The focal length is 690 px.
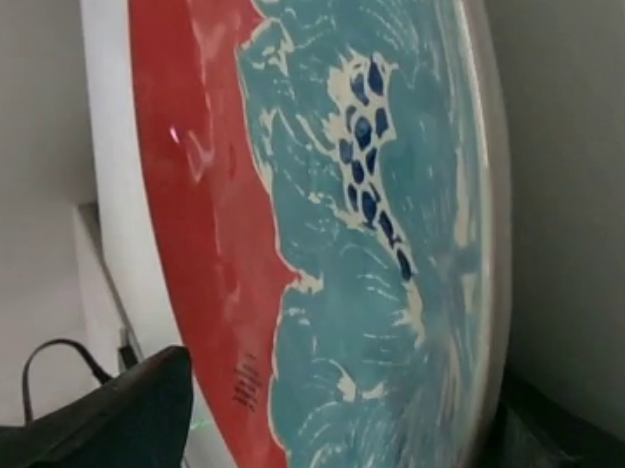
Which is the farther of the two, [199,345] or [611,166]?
[199,345]

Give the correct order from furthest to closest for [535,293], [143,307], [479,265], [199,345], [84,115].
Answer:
1. [84,115]
2. [143,307]
3. [199,345]
4. [535,293]
5. [479,265]

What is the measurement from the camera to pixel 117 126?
0.464 m

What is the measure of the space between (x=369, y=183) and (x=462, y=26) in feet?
0.198

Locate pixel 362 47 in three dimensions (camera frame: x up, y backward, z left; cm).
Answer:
(3.9, -14.5, -1.1)

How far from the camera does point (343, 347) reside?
0.178 meters

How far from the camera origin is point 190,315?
268 millimetres

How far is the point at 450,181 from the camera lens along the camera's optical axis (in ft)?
0.380

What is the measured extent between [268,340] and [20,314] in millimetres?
596

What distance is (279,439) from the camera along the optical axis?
21.5 centimetres

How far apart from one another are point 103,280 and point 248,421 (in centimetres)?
41.3

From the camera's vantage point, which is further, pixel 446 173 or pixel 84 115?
pixel 84 115

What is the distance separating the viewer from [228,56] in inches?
8.63

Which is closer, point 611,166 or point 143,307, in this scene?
point 611,166

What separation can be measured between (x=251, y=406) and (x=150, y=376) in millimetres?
117

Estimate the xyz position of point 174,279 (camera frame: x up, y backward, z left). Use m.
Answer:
(-0.018, -0.275, 0.054)

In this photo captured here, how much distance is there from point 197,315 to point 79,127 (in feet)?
1.457

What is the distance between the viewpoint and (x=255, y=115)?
20.8 cm

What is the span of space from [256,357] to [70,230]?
0.530 m

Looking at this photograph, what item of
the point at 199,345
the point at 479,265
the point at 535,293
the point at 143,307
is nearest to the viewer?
the point at 479,265

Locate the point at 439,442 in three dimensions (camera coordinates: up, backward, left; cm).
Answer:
(-4.0, -12.9, -2.5)

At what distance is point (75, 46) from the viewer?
2.001 ft

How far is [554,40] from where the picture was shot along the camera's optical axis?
0.366 feet
